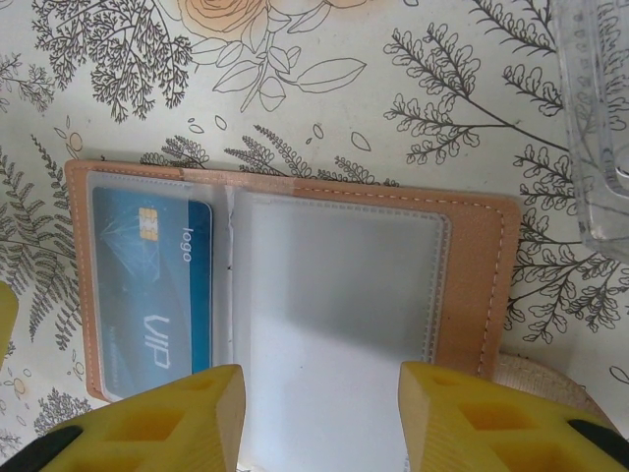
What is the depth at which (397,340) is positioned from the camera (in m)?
0.11

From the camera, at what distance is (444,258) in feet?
0.34

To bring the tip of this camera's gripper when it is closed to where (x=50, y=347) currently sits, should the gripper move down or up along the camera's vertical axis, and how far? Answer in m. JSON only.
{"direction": "down", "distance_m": 0.019}

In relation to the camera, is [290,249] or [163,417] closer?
[163,417]

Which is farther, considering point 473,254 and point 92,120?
point 92,120

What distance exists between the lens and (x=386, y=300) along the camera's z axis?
111 mm

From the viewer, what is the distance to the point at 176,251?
12.8cm

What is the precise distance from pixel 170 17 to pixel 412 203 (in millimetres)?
99

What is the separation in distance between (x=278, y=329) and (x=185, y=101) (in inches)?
3.25

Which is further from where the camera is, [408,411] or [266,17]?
[266,17]

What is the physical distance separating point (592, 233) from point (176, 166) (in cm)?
12.5

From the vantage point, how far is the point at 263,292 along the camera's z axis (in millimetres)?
129

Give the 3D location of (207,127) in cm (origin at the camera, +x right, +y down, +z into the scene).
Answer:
(-3.6, -3.6, 12.6)

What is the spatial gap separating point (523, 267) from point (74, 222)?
161 millimetres

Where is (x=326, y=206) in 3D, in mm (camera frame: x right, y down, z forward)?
(3, -9, 114)

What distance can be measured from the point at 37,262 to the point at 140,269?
3.11 inches

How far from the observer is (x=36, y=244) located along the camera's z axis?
0.18 meters

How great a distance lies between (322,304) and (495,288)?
5.0 centimetres

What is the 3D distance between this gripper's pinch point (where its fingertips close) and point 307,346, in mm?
31

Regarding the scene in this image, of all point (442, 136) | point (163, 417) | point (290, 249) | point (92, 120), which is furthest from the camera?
point (92, 120)

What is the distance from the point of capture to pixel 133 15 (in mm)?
131

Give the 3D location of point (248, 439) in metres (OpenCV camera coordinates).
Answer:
(-0.026, 0.075, 0.141)

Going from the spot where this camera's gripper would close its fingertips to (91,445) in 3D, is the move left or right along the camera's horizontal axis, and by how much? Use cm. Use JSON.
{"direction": "left", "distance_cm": 3.6}

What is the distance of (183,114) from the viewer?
0.13m

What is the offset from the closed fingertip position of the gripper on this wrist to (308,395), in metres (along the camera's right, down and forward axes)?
(-0.004, 0.017, 0.033)

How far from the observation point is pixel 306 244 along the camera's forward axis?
0.392ft

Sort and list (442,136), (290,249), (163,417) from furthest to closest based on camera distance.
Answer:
(290,249)
(442,136)
(163,417)
